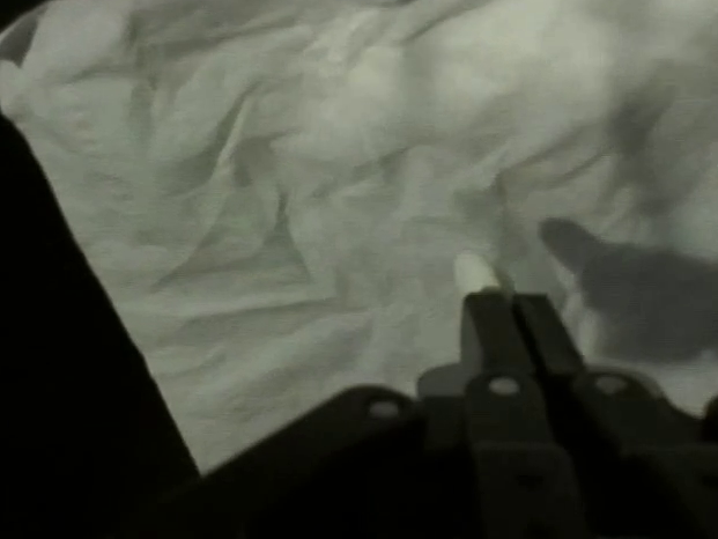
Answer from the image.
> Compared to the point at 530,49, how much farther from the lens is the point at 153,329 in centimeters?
6.0 centimeters
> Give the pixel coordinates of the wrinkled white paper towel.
400,157
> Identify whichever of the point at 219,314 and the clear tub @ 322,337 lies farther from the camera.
I don't see a clear tub.
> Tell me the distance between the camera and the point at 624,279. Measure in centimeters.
22.2 centimeters
